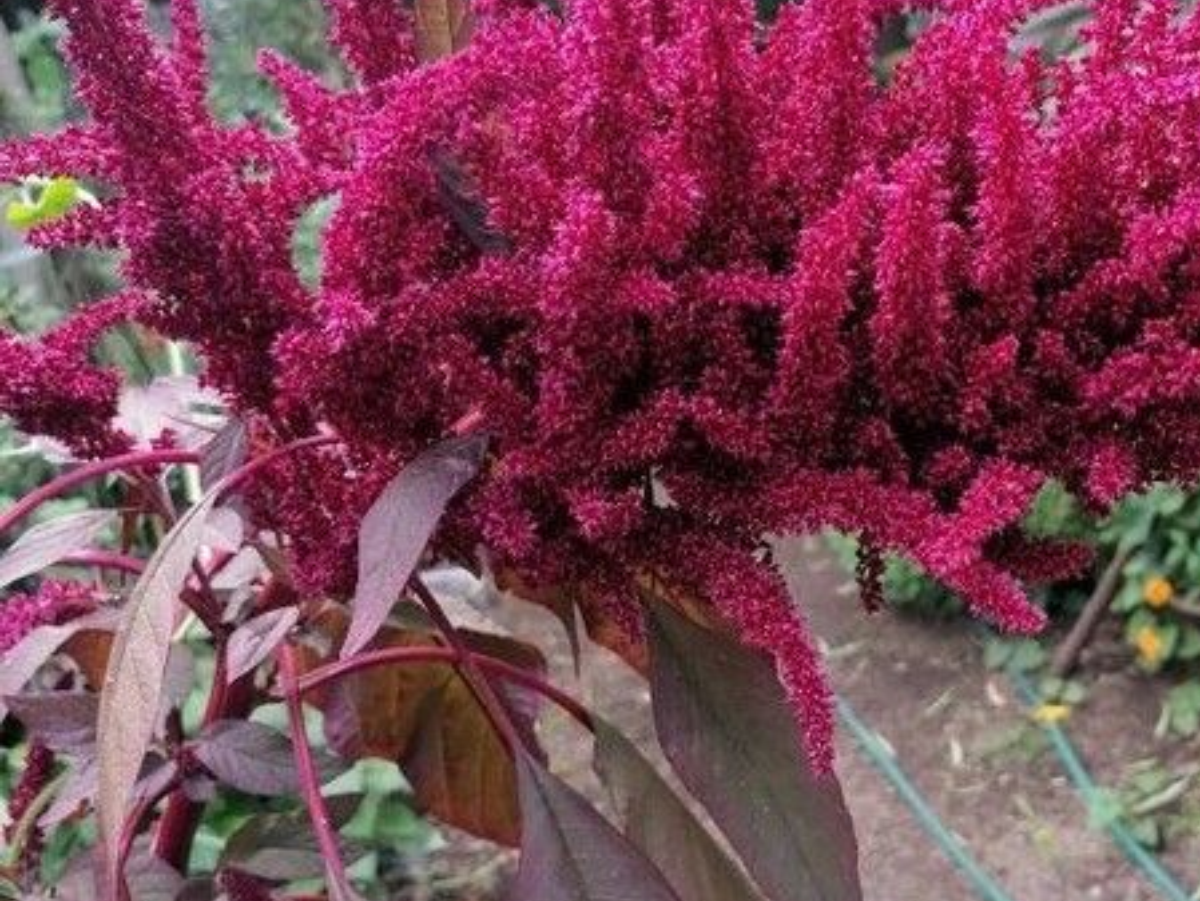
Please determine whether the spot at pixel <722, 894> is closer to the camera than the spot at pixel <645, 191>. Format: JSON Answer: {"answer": false}
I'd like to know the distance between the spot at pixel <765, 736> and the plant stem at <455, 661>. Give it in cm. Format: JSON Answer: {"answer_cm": 10.4}
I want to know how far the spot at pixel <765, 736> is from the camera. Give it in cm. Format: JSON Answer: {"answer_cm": 79.0}
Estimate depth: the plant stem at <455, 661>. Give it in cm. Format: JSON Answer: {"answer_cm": 81.4}
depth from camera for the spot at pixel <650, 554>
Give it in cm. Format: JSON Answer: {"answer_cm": 74.5}
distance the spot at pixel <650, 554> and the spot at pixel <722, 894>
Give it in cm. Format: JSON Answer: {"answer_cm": 15.0}
